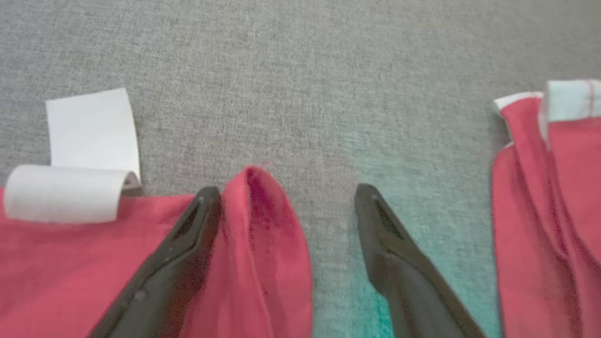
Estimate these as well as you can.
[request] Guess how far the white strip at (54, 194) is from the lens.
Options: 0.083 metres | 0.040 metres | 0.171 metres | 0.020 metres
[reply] 0.083 metres
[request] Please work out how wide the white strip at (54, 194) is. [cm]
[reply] 1.4 centimetres.
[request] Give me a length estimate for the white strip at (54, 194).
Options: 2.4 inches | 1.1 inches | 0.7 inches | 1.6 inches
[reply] 1.1 inches
